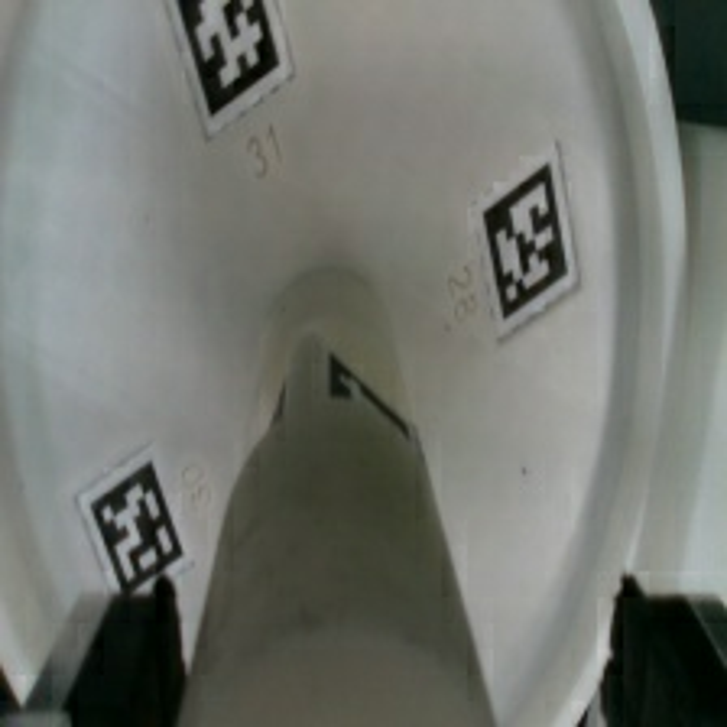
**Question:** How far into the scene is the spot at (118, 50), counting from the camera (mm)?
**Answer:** 130

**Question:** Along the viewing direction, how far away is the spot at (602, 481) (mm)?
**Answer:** 165

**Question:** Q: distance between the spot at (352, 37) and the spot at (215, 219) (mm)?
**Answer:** 46

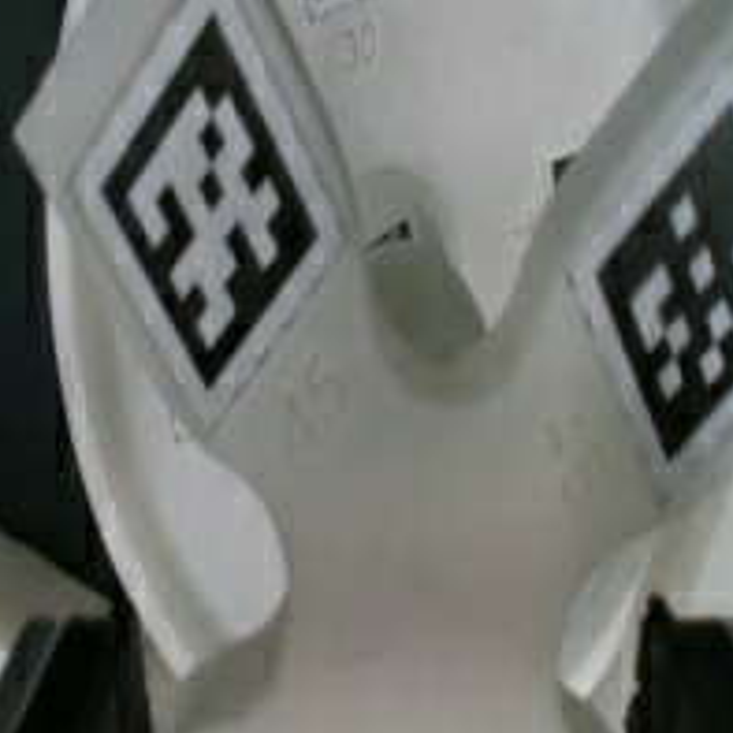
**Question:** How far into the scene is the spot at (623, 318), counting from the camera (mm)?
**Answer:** 77

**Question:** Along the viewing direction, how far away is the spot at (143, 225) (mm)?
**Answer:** 75

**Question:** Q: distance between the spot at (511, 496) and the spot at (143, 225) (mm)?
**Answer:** 53

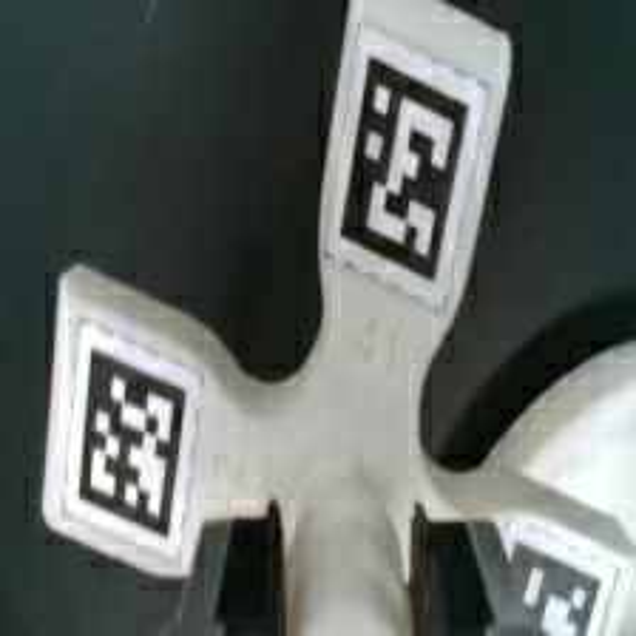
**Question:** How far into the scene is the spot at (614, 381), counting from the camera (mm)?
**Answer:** 174

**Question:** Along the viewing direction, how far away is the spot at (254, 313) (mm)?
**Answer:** 166

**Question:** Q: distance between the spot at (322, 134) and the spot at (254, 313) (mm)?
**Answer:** 44

